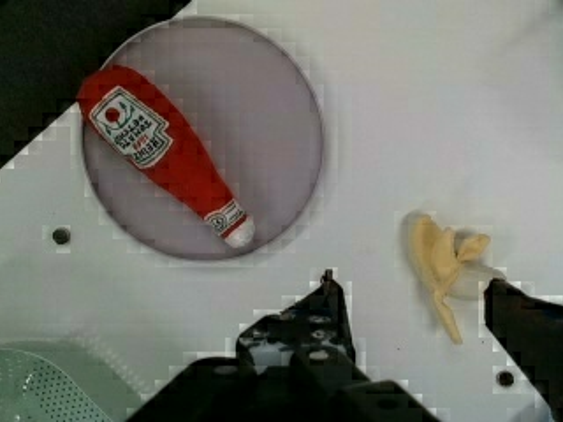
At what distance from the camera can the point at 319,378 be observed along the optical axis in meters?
0.10

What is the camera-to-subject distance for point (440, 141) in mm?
567

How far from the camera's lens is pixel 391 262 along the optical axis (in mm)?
568

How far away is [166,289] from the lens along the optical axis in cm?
58.5

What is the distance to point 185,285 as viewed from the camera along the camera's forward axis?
1.918 feet

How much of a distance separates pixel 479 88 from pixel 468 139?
55mm

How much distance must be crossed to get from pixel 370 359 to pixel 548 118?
31.6 centimetres

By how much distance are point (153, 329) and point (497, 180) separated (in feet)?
1.30

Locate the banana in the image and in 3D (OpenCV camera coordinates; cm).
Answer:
[444, 259], at (16.6, 4.9, 54.5)

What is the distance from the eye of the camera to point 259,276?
580 mm

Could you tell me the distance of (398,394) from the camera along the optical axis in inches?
3.47

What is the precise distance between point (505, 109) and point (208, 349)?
0.40 meters

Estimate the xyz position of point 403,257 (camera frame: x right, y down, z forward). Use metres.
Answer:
(0.129, 0.049, 0.567)

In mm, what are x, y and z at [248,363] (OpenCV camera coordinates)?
(-7, 31, 112)

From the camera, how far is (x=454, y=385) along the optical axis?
1.843ft
